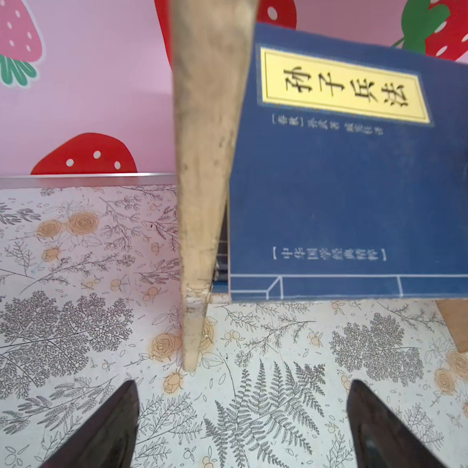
The gripper tips — how far from the floral table cloth located at <27, 290>?
Answer: Roughly 34.5 cm.
Which way should I jog the tool to line it up with the yellow label located at <307, 82>, left or right?
Answer: Right.
By how much should the gripper move forward to bring its tips level with the yellow label located at <307, 82>?
Answer: Roughly 10.1 cm.
